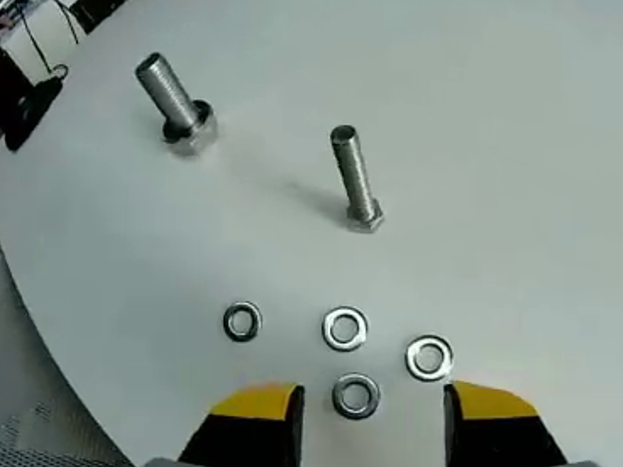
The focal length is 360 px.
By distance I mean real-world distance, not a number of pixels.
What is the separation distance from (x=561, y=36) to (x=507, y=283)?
214mm

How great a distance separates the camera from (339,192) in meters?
0.177

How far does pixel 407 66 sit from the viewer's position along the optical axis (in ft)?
0.680

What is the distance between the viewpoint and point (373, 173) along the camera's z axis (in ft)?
0.581

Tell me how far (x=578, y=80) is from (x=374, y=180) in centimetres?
16.3

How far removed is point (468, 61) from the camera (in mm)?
199

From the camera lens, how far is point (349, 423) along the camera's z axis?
0.129 meters

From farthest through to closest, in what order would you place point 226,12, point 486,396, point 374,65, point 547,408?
point 226,12, point 374,65, point 547,408, point 486,396

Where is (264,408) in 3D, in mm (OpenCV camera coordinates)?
(-14, 48, 89)

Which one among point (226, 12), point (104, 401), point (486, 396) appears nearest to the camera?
point (486, 396)

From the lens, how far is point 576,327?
119mm

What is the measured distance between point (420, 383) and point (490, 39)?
0.756 feet

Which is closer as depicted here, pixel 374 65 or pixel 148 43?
pixel 374 65

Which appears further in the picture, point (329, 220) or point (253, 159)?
point (253, 159)

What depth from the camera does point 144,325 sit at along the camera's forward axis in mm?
172

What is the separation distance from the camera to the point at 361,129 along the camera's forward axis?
192mm

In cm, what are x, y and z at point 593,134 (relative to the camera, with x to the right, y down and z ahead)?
(16.2, -5.9, 15.4)

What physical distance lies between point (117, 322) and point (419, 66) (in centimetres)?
24.0

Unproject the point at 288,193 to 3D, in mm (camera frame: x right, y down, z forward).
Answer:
(-12, -20, 184)

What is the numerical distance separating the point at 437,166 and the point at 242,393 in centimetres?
13.8

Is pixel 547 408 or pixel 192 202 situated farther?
pixel 192 202

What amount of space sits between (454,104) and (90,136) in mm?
298

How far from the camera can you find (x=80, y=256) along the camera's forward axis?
0.208 metres
